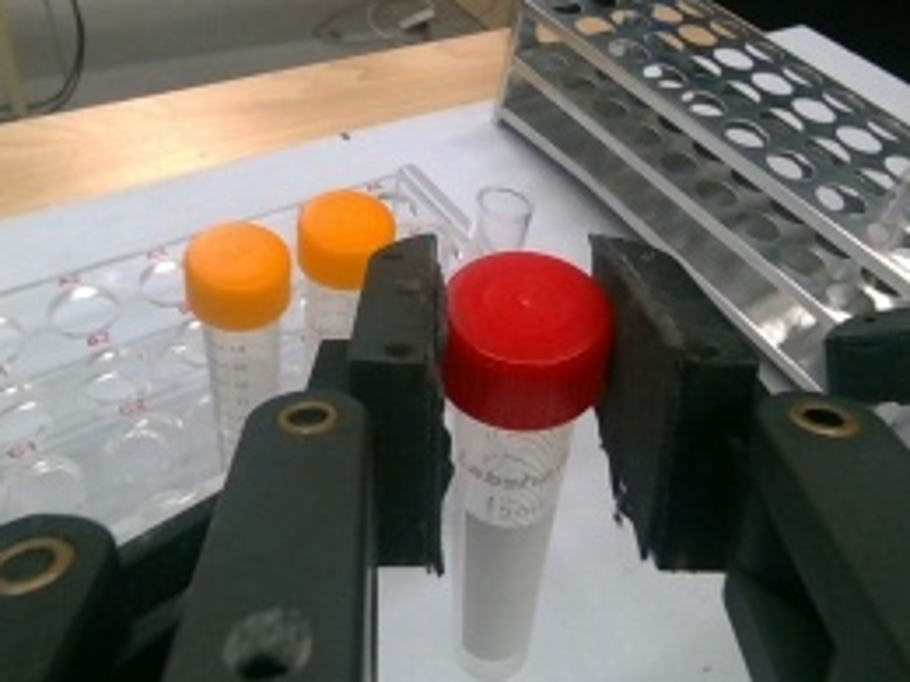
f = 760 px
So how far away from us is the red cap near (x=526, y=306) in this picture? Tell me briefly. Close to 4.0 in.
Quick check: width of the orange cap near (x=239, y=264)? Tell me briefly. Around 0.7 in, I'd say.
